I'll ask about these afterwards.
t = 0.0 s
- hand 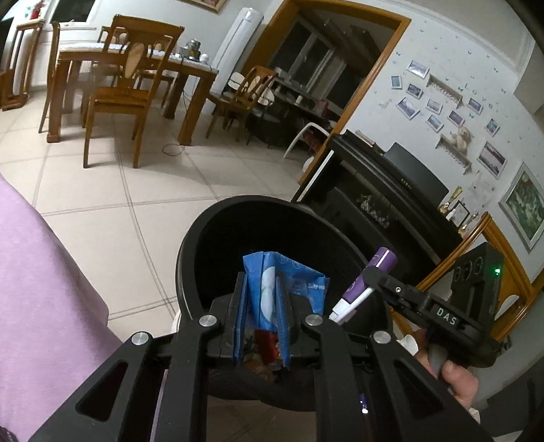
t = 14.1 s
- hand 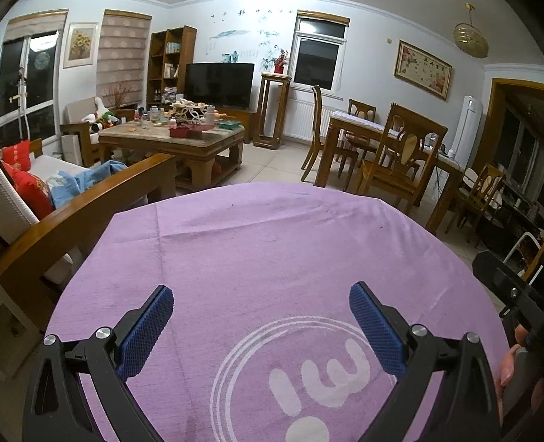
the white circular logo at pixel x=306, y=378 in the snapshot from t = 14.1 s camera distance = 0.14 meters
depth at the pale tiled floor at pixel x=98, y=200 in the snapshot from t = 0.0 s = 0.99 meters
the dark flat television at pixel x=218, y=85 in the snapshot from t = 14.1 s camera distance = 2.95 meters
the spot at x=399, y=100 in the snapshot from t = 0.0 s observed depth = 1.63 meters
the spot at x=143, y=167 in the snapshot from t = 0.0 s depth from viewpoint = 1.43 meters
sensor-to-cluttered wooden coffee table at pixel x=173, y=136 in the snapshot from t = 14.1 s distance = 1.53 meters
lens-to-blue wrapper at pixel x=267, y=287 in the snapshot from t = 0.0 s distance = 0.11 meters
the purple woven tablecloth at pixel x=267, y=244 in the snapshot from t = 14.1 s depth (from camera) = 0.26 meters
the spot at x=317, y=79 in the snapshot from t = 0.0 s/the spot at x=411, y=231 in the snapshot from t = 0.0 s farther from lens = the spot at x=317, y=79 in the snapshot from t = 0.0 s
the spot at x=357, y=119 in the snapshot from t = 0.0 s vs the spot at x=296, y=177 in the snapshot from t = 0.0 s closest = the spot at x=357, y=119 in the snapshot from t = 0.0 s
